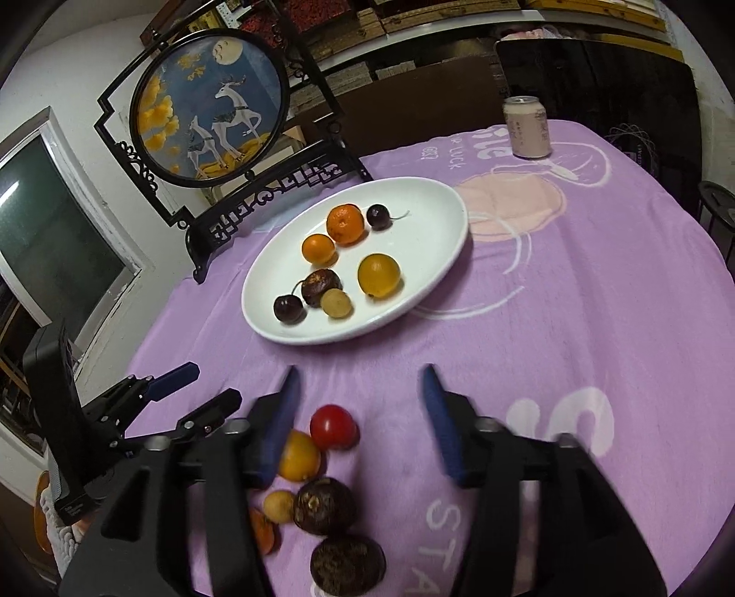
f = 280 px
nearest to cam (point [392, 373]|point [536, 225]) = Point [392, 373].
point [214, 119] vs point [600, 332] depth delta = 22.5 cm.
farther from viewpoint point [200, 284] vs point [424, 87] = Point [424, 87].
point [514, 372] range from camera = 16.0 cm.
